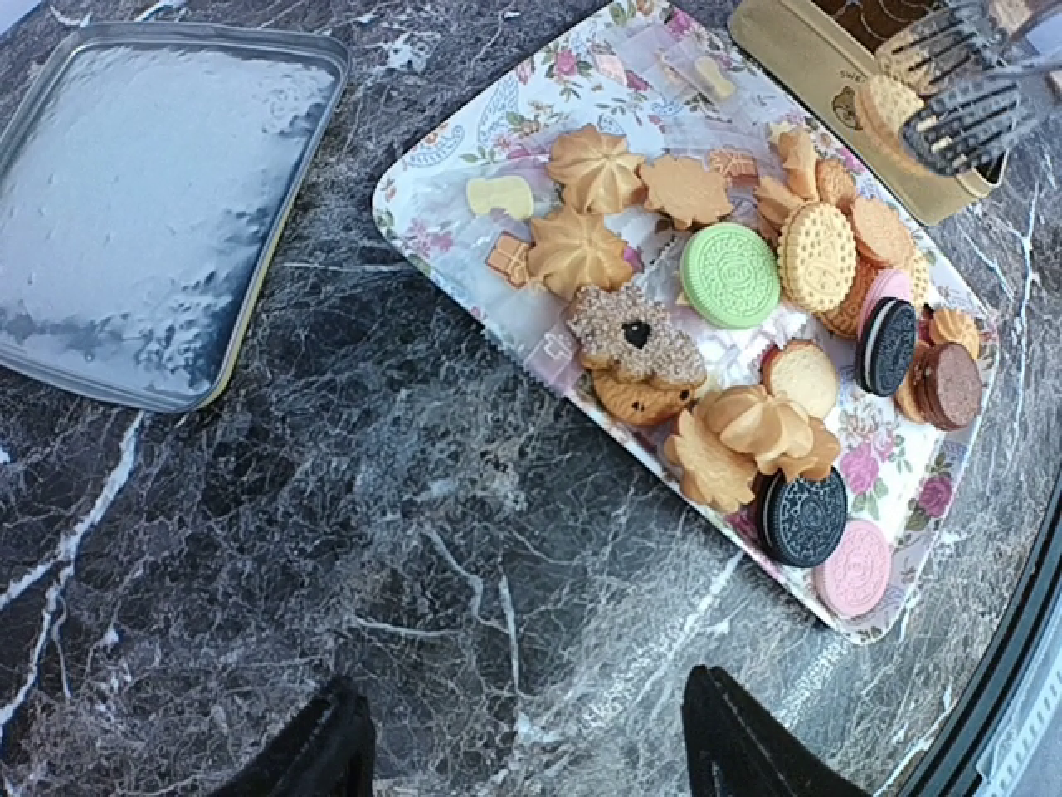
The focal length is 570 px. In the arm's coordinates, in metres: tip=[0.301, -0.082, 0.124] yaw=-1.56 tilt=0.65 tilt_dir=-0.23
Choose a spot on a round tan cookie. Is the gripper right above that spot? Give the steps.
Round tan cookie: at (817, 249)
Spot straight below the gripper: (475, 610)
Offset right in the picture ≈ 0.134 m
Offset up in the picture ≈ 0.136 m
Picture right, in the arm's axes = (cos(yaw), sin(yaw)) = (cos(-1.56), sin(-1.56)) = (0.011, -1.000)
Picture up, in the arm's axes = (-sin(yaw), cos(yaw)) = (1.000, 0.011)
Move = offset right * picture right + offset up * picture up = 0.134 * (0.011, -1.000) + 0.136 * (1.000, 0.011) = (0.137, -0.133) m
Target = tip + move = (0.301, -0.082) + (0.137, -0.133) = (0.438, -0.215) m
Distance to move = sqrt(0.137^2 + (-0.133)^2) = 0.191 m
Lined up (within 0.02 m)? 0.191 >= 0.02, so no
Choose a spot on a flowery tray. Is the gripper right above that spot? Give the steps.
Flowery tray: at (618, 73)
Spot straight below the gripper: (475, 610)
Offset right in the picture ≈ 0.068 m
Offset up in the picture ≈ 0.244 m
Picture right, in the arm's axes = (cos(yaw), sin(yaw)) = (cos(-1.56), sin(-1.56)) = (0.011, -1.000)
Picture up, in the arm's axes = (-sin(yaw), cos(yaw)) = (1.000, 0.011)
Move = offset right * picture right + offset up * picture up = 0.068 * (0.011, -1.000) + 0.244 * (1.000, 0.011) = (0.245, -0.065) m
Target = tip + move = (0.301, -0.082) + (0.245, -0.065) = (0.546, -0.147) m
Distance to move = sqrt(0.245^2 + (-0.065)^2) = 0.253 m
Lined up (within 0.02 m)? 0.253 >= 0.02, so no
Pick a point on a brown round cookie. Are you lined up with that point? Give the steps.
Brown round cookie: at (949, 389)
Spot straight below the gripper: (475, 610)
Offset right in the picture ≈ 0.225 m
Offset up in the picture ≈ 0.083 m
Picture right, in the arm's axes = (cos(yaw), sin(yaw)) = (cos(-1.56), sin(-1.56)) = (0.011, -1.000)
Picture up, in the arm's axes = (-sin(yaw), cos(yaw)) = (1.000, 0.011)
Move = offset right * picture right + offset up * picture up = 0.225 * (0.011, -1.000) + 0.083 * (1.000, 0.011) = (0.085, -0.224) m
Target = tip + move = (0.301, -0.082) + (0.085, -0.224) = (0.386, -0.306) m
Distance to move = sqrt(0.085^2 + (-0.224)^2) = 0.240 m
Lined up (within 0.02 m)? 0.240 >= 0.02, so no
